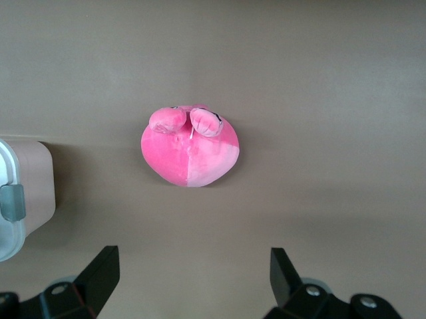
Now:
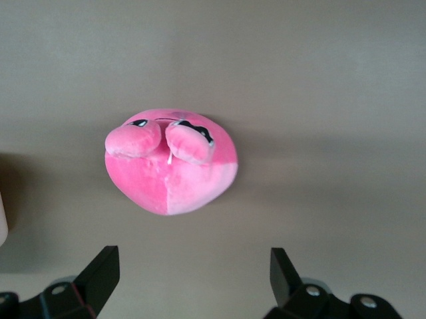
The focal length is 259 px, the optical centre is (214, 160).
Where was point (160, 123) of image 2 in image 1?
[185, 111]
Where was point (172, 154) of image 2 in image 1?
[193, 130]
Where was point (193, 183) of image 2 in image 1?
[207, 154]
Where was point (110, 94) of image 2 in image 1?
[144, 99]
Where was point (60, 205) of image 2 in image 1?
[98, 187]
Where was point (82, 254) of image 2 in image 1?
[112, 230]
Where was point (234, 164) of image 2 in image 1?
[237, 148]
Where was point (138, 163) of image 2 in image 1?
[169, 138]
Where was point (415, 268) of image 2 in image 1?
[389, 244]
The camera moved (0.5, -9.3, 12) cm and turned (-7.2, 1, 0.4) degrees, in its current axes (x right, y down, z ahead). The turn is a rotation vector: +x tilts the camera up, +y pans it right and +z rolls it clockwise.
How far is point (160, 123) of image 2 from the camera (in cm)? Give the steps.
Match in image 1: (185, 111)
Lens distortion: small
Without the rotation = (185, 111) rotated by (7.2, -1, -0.4) degrees = (179, 76)
Disparity in y = 76 - 123 = -47 px
Pixels from centre = 76 - 160 = -84 px
Depth = (focal length · move down - pixels from centre · move ahead) / disparity = (259 · (-9.3) - (-84) · 12) / (-47) = (-2408.7 - (-1008)) / (-47) = -1400.7 / (-47) = 29.8 cm
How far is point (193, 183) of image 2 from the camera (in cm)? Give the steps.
Match in image 1: (207, 154)
Lens distortion: small
Without the rotation = (207, 154) rotated by (7.2, -1, -0.4) degrees = (202, 121)
Disparity in y = 121 - 183 = -62 px
Pixels from centre = 121 - 160 = -39 px
Depth = (focal length · move down - pixels from centre · move ahead) / disparity = (259 · (-9.3) - (-39) · 12) / (-62) = (-2408.7 - (-468)) / (-62) = -1940.7 / (-62) = 31.3 cm
